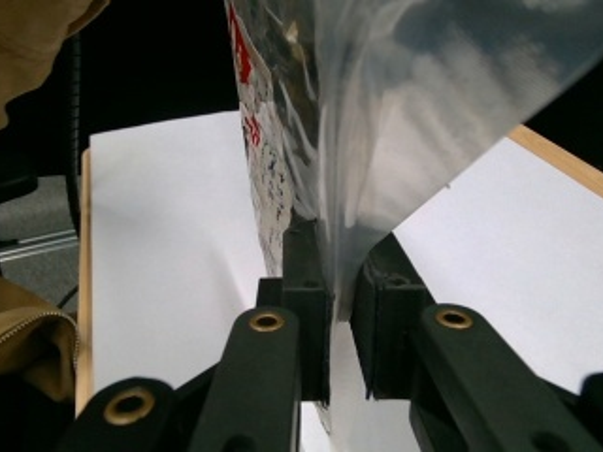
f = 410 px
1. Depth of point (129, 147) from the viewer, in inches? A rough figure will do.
20 in
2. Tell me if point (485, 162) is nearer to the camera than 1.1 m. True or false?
true
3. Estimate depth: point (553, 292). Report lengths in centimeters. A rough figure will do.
34 cm
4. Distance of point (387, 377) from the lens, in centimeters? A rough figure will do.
8 cm
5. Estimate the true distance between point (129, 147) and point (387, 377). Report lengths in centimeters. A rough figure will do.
51 cm
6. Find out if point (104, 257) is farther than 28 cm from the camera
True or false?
true
